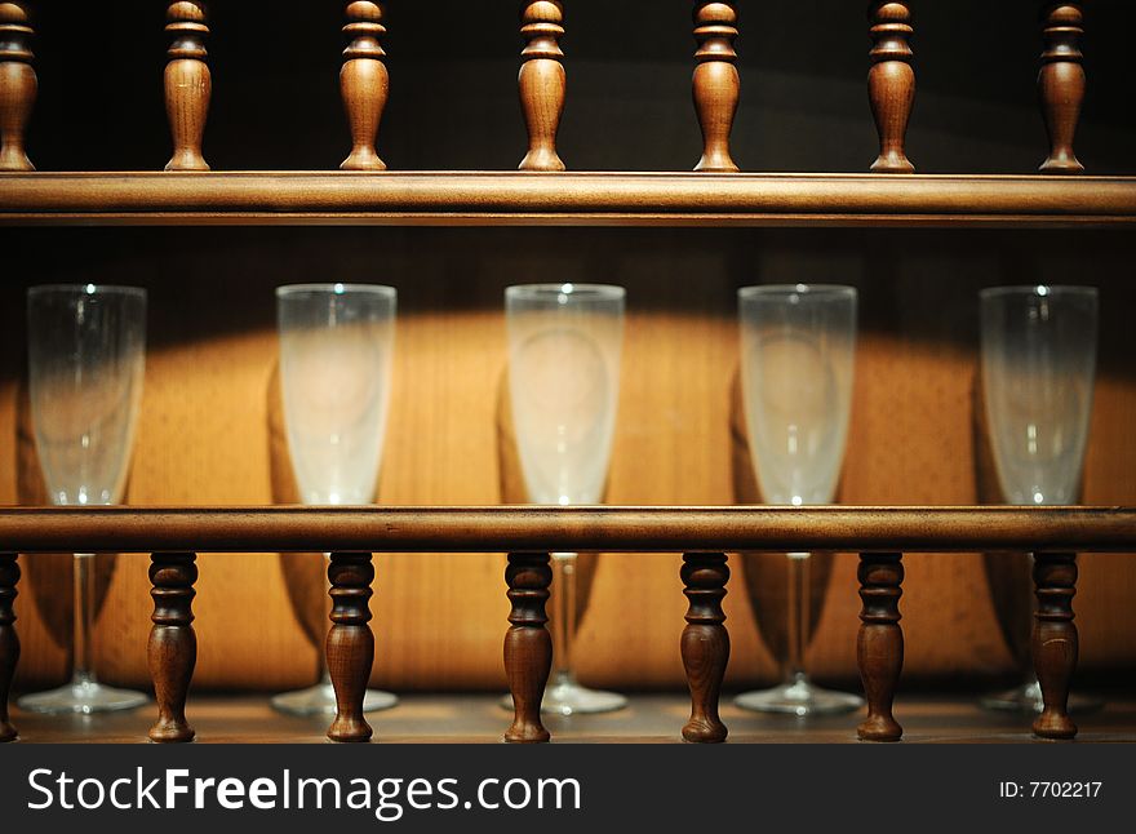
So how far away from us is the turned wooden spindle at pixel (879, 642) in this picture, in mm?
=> roughly 857 millimeters
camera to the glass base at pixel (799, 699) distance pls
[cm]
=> roughly 93.9 centimeters
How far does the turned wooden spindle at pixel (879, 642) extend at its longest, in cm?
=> roughly 7.8 centimeters
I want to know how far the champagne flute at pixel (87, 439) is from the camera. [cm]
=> roughly 88.7 centimeters
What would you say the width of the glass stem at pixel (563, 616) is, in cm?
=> roughly 1.0 centimeters
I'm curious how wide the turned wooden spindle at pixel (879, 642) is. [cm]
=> roughly 1.9 centimeters
